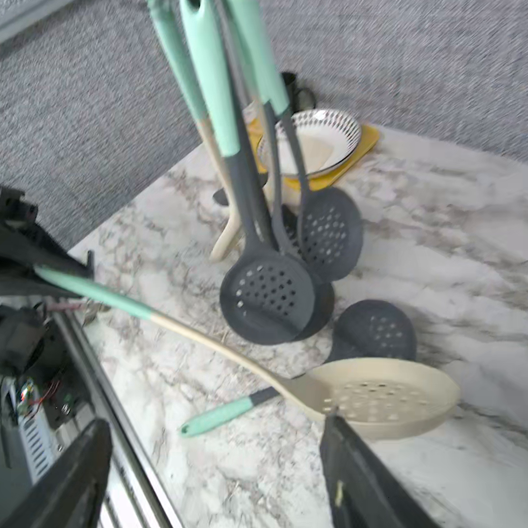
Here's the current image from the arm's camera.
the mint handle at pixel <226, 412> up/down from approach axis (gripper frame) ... down by 28.3 cm
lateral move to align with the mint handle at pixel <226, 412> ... right by 1.1 cm
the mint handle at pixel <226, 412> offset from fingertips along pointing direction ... 23.8 cm
